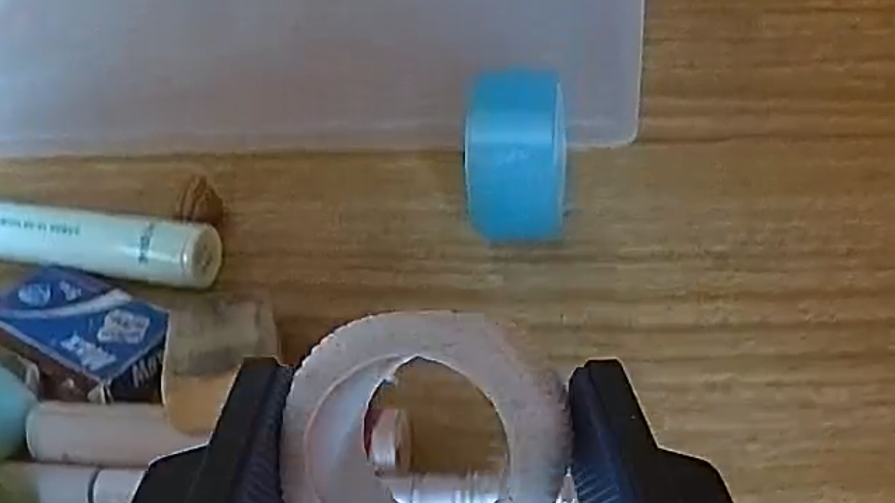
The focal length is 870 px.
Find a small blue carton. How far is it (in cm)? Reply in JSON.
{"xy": [84, 331], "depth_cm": 18.8}
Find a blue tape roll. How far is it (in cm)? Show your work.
Pixel: (514, 153)
Edges: (515, 69), (515, 241)
Span in pixels = 241 - 69 = 172 px
Actual span ≈ 3.8 cm
Depth = focal length * actual span / span in pixels = 870 * 3.8 / 172 = 19.2 cm
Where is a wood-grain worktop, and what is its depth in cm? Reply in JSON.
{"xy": [862, 310], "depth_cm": 17.0}
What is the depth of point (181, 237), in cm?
20.2
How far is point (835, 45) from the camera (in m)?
0.232
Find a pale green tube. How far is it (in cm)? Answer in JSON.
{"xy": [66, 237], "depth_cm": 21.0}
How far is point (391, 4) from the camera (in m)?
0.193
